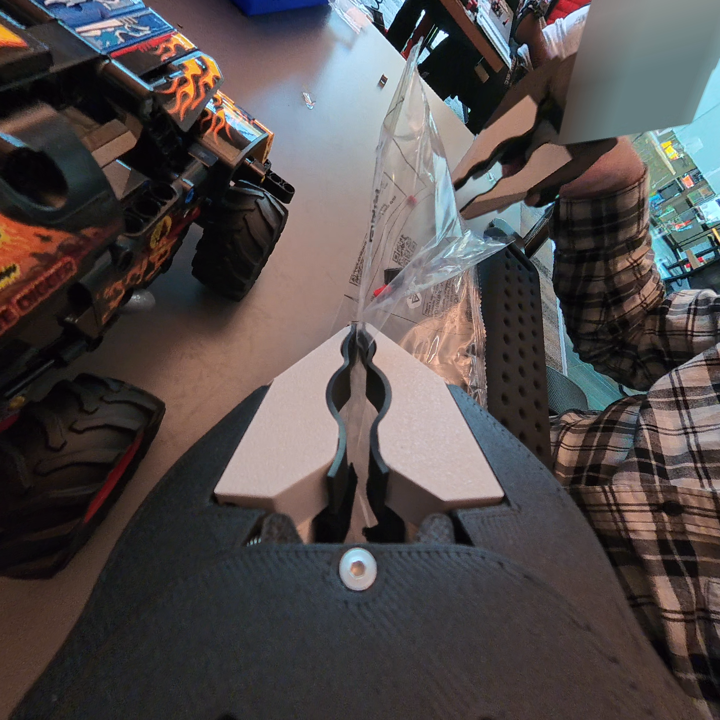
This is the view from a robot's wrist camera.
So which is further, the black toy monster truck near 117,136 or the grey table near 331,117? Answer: the grey table
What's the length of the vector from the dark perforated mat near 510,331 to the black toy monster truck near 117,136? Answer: 0.297 m
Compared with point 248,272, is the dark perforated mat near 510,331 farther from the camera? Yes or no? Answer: yes
